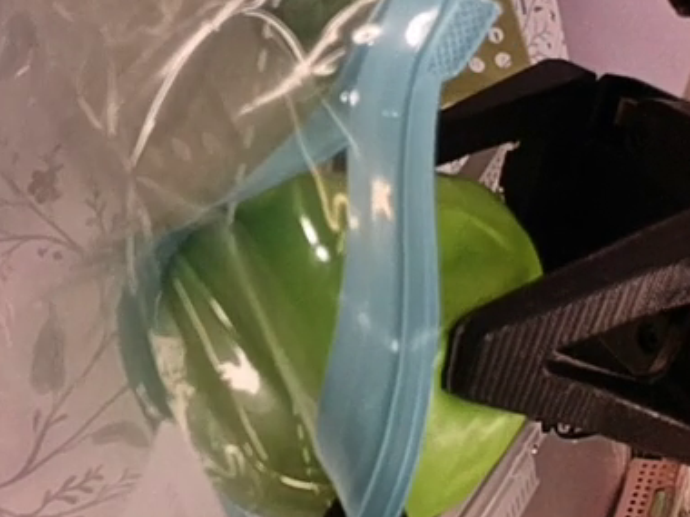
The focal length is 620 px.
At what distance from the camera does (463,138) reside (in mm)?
148

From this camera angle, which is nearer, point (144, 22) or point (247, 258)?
point (247, 258)

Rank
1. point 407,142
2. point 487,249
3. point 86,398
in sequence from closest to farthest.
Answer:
point 407,142, point 487,249, point 86,398

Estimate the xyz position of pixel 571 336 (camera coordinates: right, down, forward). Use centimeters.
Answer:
(3.6, 1.3, 9.4)

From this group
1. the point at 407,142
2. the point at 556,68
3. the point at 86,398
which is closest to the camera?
the point at 407,142

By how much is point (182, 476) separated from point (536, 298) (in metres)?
0.193

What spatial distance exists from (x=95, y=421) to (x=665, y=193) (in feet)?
0.652

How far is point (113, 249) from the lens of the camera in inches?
8.46

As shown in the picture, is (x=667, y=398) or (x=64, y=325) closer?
(x=667, y=398)

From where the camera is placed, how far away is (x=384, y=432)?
0.081 metres

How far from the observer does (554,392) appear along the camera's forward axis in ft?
0.327

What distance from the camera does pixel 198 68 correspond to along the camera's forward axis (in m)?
0.235

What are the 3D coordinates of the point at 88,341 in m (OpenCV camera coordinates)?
(-0.091, 0.031, 0.207)

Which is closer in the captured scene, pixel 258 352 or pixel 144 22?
pixel 258 352

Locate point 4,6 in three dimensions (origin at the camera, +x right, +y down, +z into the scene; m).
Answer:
(-0.115, -0.082, 0.174)

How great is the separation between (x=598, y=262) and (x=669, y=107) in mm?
66

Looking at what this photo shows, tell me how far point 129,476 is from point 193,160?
0.126m

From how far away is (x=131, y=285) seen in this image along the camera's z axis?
8.73 inches

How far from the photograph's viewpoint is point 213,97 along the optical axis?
0.790ft

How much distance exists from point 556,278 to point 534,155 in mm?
78

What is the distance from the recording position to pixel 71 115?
0.652ft

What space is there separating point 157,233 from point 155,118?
0.143ft

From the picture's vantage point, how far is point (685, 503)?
0.783 meters
